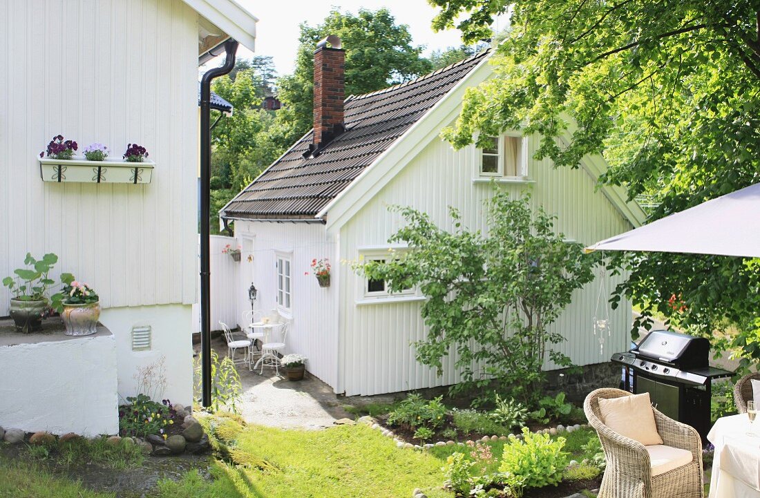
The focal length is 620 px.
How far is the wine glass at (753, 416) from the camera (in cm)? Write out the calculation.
Edges: (753, 400), (753, 435)
Actual span: about 30.0 cm
Span in the image = 435 - 400 = 35 px
Depth = focal length * actual span / span in the image = 620 * 30.0 / 35 = 531.4 cm
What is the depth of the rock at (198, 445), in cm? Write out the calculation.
Edges: (185, 450), (209, 439)
Actual span: about 25.6 cm
Span in the image = sqrt((209 - 185)^2 + (450 - 439)^2) = 26 px
Depth = focal length * actual span / span in the image = 620 * 25.6 / 26 = 610.5 cm
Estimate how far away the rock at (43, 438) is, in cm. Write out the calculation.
Edges: (29, 438), (55, 438)
Actual span: about 22.4 cm
Span in the image = 55 - 29 = 26 px
Depth = focal length * actual span / span in the image = 620 * 22.4 / 26 = 534.2 cm
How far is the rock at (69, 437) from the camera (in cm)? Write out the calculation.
Edges: (58, 440), (79, 435)
Actual span: about 18.5 cm
Span in the image = sqrt((79 - 58)^2 + (440 - 435)^2) = 22 px
Depth = focal length * actual span / span in the image = 620 * 18.5 / 22 = 521.4 cm
